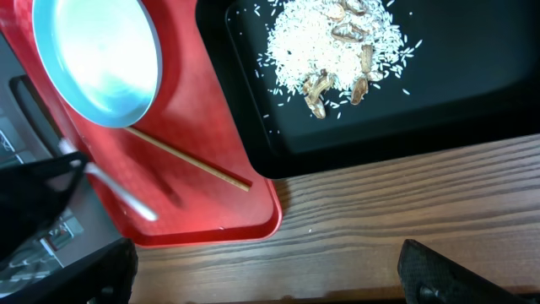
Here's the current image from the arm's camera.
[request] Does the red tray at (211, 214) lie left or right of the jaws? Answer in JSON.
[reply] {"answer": "left"}
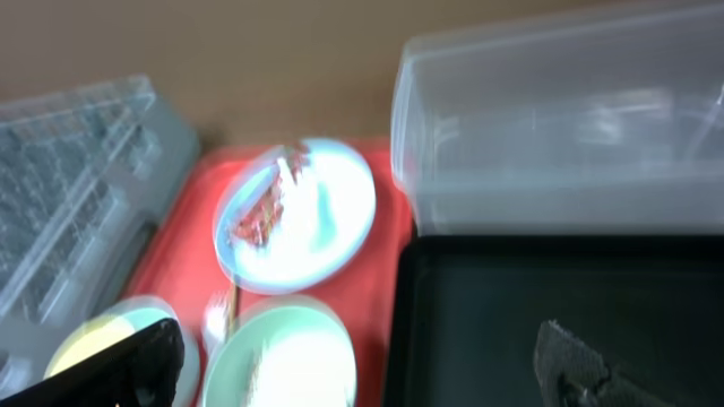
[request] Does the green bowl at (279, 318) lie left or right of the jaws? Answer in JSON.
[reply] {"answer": "left"}
